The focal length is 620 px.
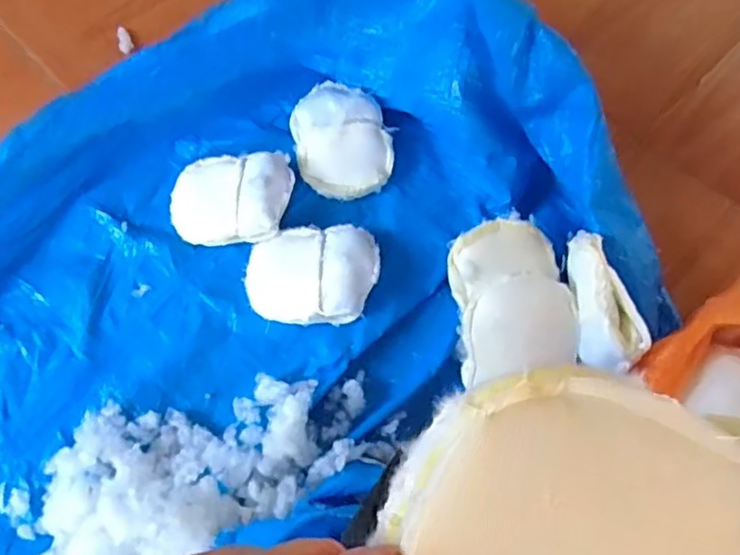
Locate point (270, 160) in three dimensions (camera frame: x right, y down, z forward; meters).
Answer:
(-0.144, -0.170, 0.898)

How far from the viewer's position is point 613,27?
3.747ft

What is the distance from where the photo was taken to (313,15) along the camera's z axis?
92.3 centimetres

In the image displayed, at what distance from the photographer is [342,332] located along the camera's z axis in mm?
843

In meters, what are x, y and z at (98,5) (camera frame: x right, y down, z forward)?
(-0.510, -0.509, 1.148)

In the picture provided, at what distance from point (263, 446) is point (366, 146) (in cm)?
45.2

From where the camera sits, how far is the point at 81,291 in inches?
34.87

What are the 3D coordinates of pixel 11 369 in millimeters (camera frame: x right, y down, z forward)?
(-492, 126, 835)

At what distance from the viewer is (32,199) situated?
89.7 centimetres

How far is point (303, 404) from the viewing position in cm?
74.0

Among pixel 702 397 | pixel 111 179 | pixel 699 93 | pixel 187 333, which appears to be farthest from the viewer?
pixel 699 93

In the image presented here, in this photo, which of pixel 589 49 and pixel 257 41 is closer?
pixel 257 41

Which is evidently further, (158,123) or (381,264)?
(158,123)

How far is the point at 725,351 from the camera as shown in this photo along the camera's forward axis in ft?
2.499

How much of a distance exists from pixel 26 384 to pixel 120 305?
0.160 metres

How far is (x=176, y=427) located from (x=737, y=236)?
2.708 feet

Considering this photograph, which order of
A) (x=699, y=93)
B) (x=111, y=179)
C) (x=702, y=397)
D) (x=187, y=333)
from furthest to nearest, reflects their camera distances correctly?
(x=699, y=93) → (x=111, y=179) → (x=187, y=333) → (x=702, y=397)

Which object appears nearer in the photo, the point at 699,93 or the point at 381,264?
the point at 381,264

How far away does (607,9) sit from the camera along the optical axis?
1.158 metres

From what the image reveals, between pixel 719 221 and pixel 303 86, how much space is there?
0.681 metres

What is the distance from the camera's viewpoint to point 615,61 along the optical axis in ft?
3.610

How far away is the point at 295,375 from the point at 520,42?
0.525 metres

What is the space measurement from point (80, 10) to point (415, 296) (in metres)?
0.848
